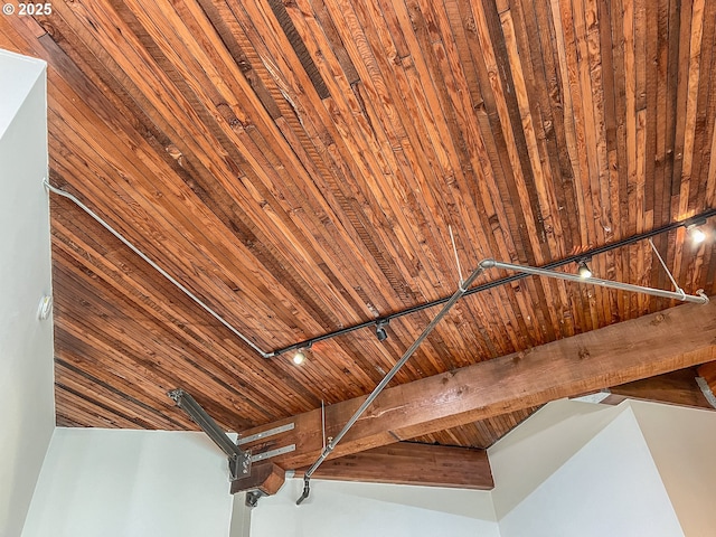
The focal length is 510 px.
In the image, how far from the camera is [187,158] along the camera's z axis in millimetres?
2691

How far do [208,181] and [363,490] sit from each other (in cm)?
435

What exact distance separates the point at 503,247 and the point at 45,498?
442cm

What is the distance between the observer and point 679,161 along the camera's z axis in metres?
2.98

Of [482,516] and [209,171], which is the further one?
[482,516]

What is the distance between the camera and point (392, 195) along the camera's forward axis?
2.99 meters

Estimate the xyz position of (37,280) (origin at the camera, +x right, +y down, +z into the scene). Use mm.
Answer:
(-1962, 72, 3104)

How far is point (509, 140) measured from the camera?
2.77m

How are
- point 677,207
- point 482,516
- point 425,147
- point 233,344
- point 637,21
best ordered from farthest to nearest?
point 482,516 > point 233,344 > point 677,207 > point 425,147 > point 637,21

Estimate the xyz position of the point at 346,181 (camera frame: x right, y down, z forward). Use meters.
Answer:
(-0.07, -0.49, 2.88)

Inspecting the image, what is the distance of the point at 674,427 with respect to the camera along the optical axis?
192 inches

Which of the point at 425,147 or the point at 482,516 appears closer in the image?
the point at 425,147

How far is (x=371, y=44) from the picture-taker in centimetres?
227

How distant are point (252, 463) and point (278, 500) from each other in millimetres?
576

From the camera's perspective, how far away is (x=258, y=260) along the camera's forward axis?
11.0ft

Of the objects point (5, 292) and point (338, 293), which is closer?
point (5, 292)

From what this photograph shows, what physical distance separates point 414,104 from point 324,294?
1.60m

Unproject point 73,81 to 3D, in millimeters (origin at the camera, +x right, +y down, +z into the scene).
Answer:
(-1318, -867, 2348)

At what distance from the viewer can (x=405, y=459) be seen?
619 centimetres

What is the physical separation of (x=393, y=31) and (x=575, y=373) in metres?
3.13

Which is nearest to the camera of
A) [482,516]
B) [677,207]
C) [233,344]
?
[677,207]

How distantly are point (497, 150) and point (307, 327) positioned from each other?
1.97 meters

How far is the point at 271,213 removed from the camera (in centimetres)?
303
